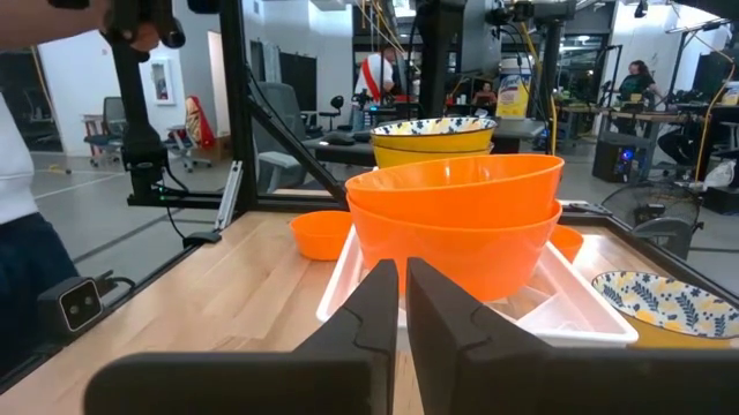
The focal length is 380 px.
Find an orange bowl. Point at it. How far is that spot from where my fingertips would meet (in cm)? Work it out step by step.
Where the fingertips would meet: at (402, 273), depth ≈ 10.9 cm
Orange bowl: at (489, 191), depth ≈ 15.8 cm
Ahead = object depth − fingertip depth = 15.8 − 10.9 = 4.9 cm
Right of the fingertips ≈ 4.1 cm
Down from the fingertips ≈ -2.6 cm
Distance = √(ahead² + right² + down²) = √(4.9² + 4.1² + (-2.6)²) = 6.9 cm
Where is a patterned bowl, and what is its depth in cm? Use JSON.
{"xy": [671, 304], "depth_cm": 40.2}
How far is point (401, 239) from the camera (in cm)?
17.0
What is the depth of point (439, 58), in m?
0.667
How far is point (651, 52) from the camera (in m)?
4.892
